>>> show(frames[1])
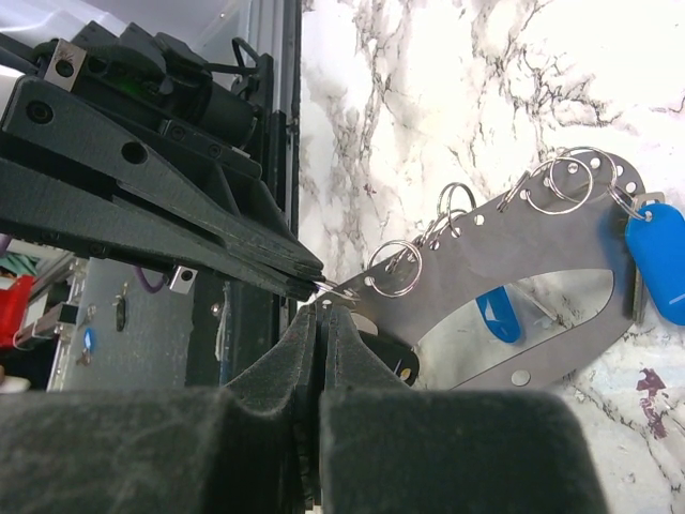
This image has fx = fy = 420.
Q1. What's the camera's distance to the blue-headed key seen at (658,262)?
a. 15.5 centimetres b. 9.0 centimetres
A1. a

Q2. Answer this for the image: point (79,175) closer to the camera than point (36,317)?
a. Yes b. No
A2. a

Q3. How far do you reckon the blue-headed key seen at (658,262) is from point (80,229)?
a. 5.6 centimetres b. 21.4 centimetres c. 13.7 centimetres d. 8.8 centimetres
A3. b

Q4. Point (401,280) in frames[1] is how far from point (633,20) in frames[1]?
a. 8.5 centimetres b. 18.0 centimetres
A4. b

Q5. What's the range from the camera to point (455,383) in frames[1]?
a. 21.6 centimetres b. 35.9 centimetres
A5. a

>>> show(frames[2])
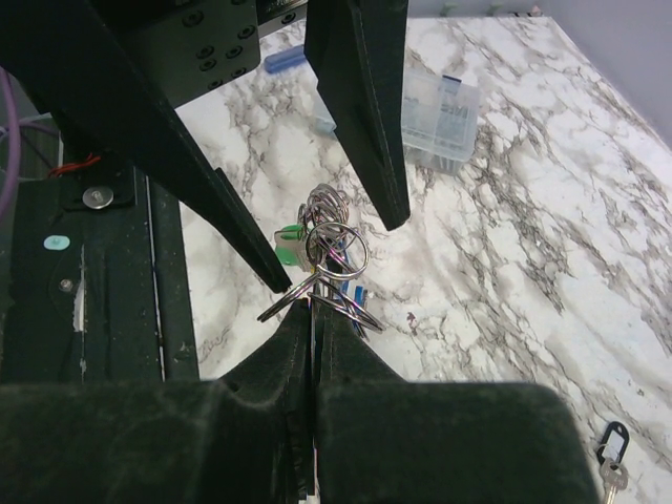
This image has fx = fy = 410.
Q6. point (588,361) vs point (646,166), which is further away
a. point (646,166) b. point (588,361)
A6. a

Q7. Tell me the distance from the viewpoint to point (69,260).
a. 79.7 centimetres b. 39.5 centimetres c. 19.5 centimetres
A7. b

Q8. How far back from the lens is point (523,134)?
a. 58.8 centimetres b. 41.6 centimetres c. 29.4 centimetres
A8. a

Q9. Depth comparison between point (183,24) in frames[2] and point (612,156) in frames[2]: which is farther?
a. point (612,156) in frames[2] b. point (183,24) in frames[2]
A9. a

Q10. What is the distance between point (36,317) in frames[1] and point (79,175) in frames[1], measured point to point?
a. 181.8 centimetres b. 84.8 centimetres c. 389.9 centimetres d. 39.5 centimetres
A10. b

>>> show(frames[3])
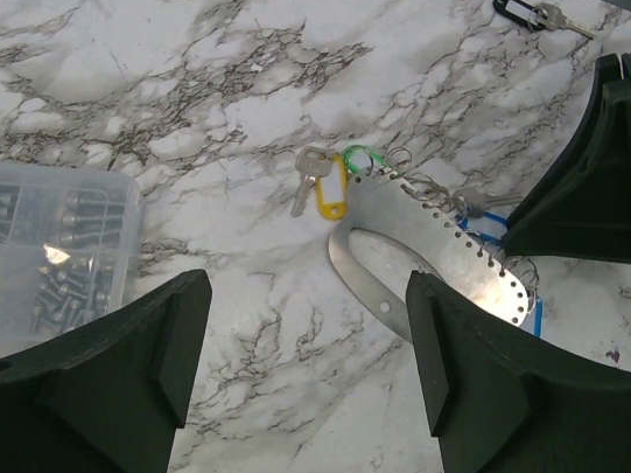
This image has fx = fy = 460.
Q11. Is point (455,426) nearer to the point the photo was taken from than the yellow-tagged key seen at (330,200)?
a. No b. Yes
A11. b

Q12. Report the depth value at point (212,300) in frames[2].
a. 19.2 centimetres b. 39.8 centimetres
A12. b

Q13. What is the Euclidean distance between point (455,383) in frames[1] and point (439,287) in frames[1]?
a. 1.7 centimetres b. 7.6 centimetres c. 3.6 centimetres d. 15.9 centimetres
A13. b

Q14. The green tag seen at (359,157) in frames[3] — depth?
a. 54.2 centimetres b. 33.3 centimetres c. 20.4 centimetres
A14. b

